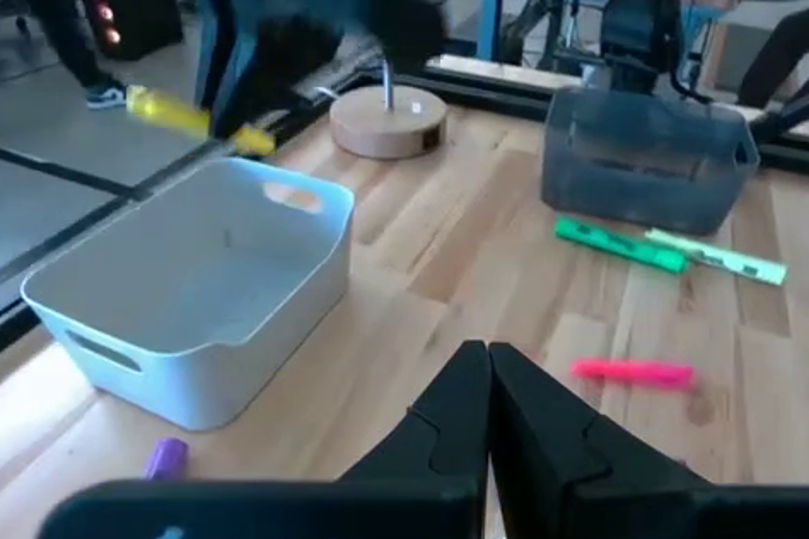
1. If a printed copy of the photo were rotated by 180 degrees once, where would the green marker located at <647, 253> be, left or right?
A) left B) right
A
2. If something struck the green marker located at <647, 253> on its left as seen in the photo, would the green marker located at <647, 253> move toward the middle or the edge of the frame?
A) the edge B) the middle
A
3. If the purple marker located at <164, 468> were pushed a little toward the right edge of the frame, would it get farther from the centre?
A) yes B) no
B
